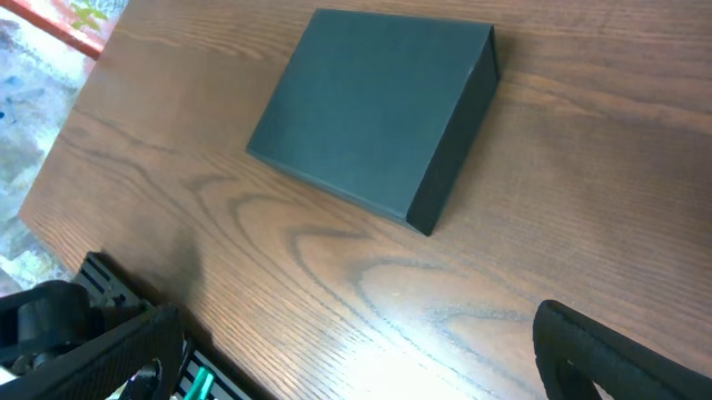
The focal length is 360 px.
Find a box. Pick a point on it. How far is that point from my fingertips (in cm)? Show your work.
Where the fingertips would meet: pixel (351, 331), depth ≈ 9.5 cm
Box: pixel (376, 109), depth ≈ 32.9 cm
Forward = object depth − fingertip depth = 32.9 − 9.5 = 23.4 cm
Right of the fingertips ≈ 2.2 cm
Down from the fingertips ≈ -11.6 cm
Total distance = √(forward² + right² + down²) = √(23.4² + 2.2² + (-11.6)²) = 26.2 cm
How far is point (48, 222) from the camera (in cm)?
70.9
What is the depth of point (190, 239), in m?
0.51
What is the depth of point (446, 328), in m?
0.33
